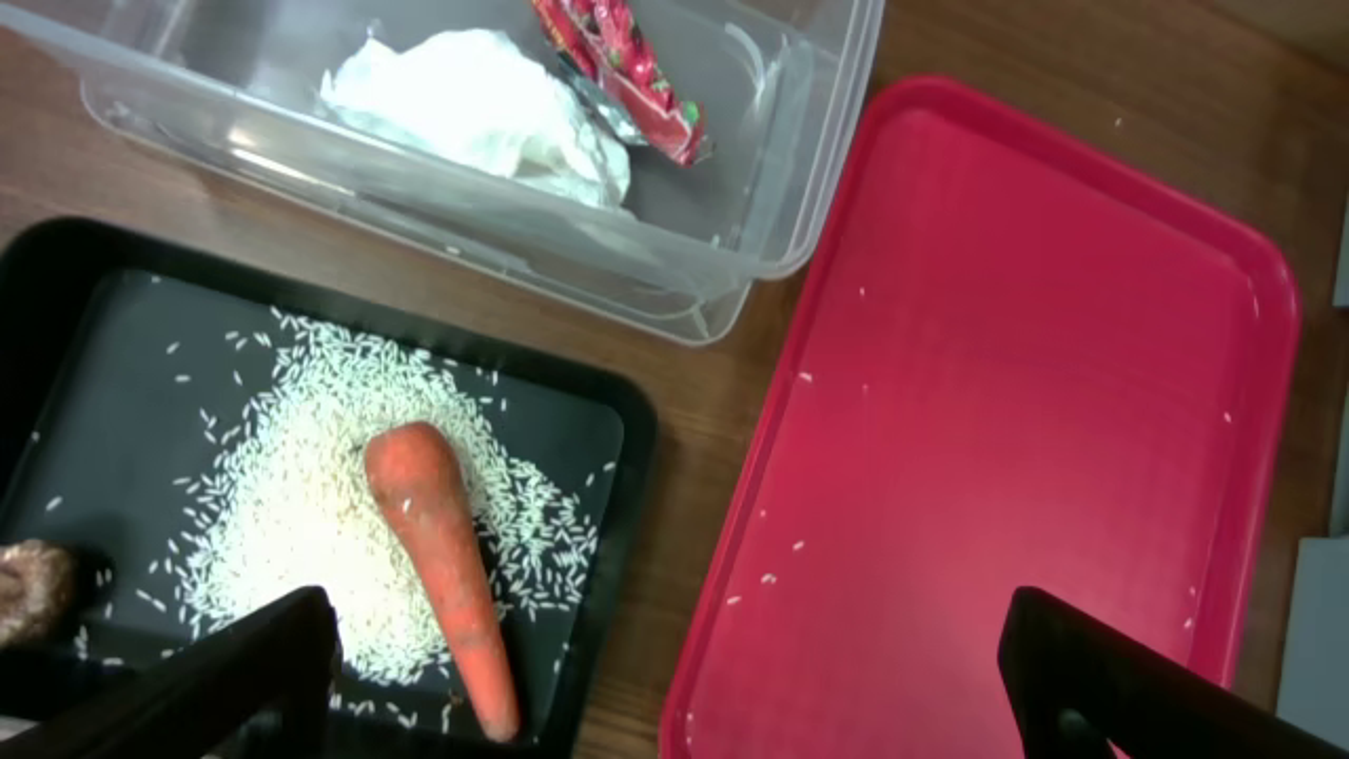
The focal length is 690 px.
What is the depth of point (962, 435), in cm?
37.6
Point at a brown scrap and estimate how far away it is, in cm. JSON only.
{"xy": [32, 587], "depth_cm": 26.8}
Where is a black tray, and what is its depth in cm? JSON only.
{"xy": [85, 296], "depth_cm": 29.9}
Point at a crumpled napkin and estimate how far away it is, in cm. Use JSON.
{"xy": [475, 106], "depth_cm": 29.9}
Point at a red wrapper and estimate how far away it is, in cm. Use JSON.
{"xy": [622, 74], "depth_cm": 33.4}
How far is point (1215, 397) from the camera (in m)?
0.41
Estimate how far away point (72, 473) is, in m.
0.29
